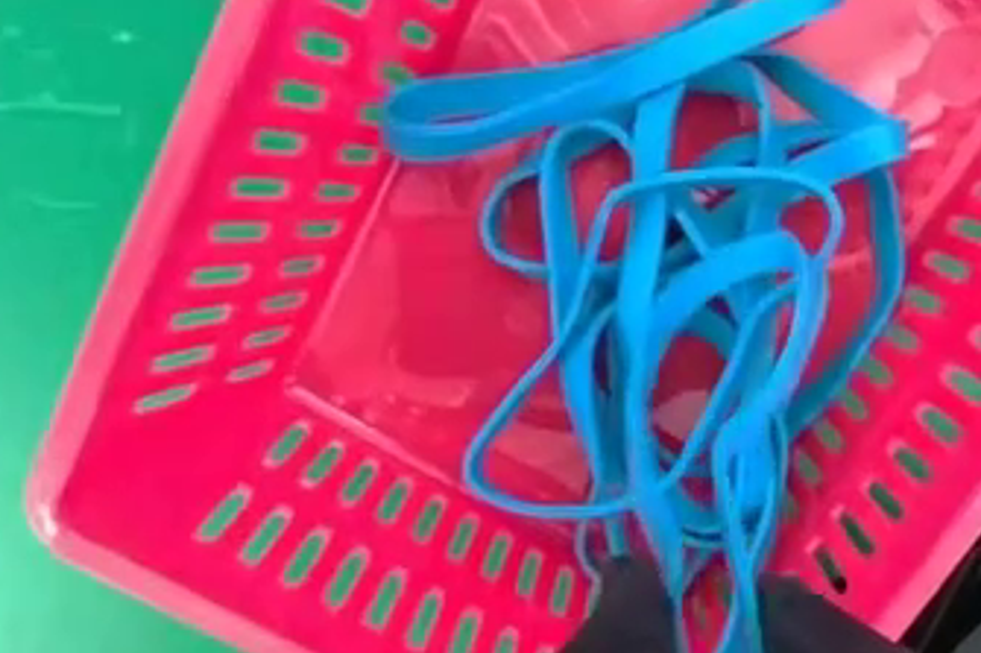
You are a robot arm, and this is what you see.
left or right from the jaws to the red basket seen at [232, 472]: left
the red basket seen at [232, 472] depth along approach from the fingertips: 5.1 centimeters
